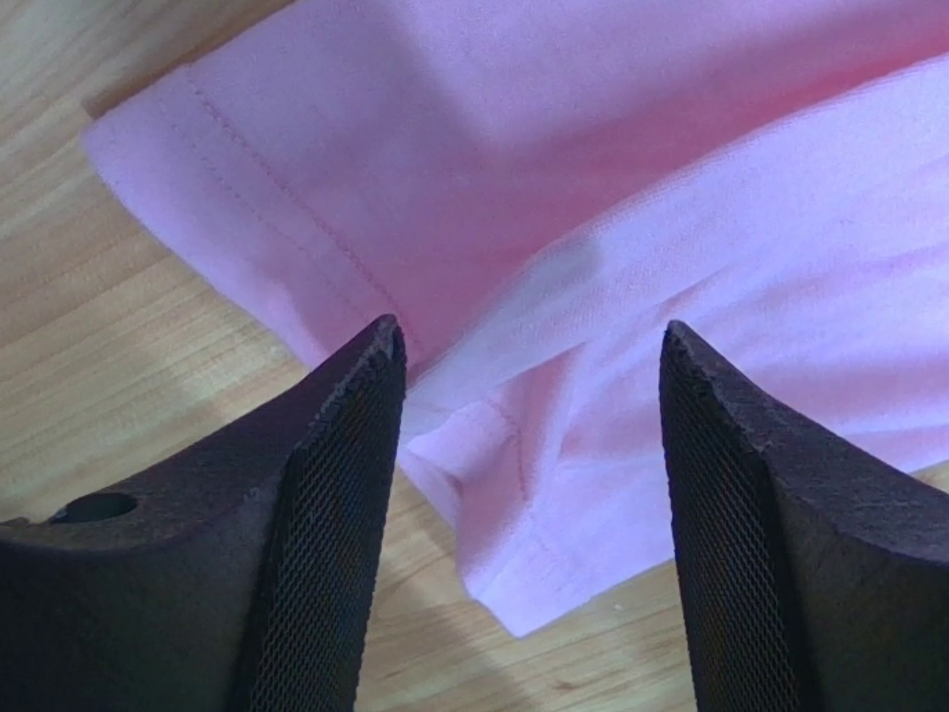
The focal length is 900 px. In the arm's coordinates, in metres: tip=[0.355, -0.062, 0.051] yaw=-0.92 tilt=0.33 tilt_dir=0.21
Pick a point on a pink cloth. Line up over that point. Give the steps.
Pink cloth: at (892, 79)
Going straight down, the gripper lands at: (504, 220)
Gap right in the picture ~ 0.075 m
Gap up in the picture ~ 0.028 m
Picture right, in the arm's axes = (cos(yaw), sin(yaw)) = (cos(-0.92), sin(-0.92)) = (0.606, -0.796)
Picture up, in the arm's axes = (-sin(yaw), cos(yaw)) = (0.796, 0.606)
Move = gap right * picture right + gap up * picture up = 0.075 * (0.606, -0.796) + 0.028 * (0.796, 0.606) = (0.068, -0.043) m
Goal = tip + move = (0.355, -0.062) + (0.068, -0.043) = (0.423, -0.105) m
Distance to move = sqrt(0.068**2 + (-0.043)**2) = 0.080 m
Lined up before the move (within 0.02 m)? 0.080 >= 0.02, so no
